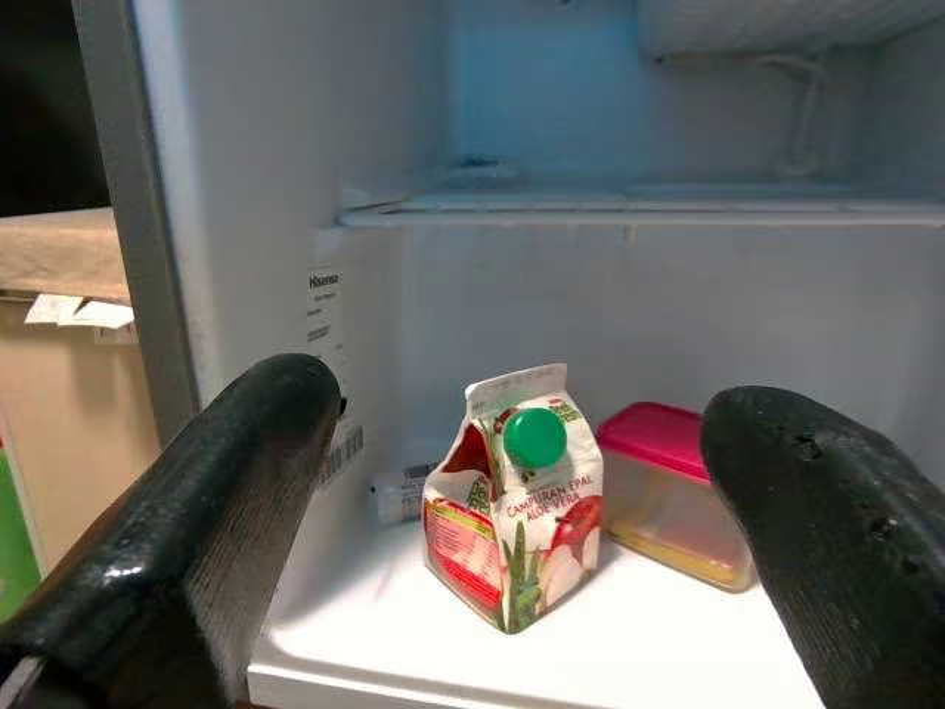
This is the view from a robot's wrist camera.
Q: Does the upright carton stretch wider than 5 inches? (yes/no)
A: no
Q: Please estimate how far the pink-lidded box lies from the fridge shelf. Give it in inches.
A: approximately 3.2 inches
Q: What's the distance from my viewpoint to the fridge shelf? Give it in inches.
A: approximately 10.6 inches
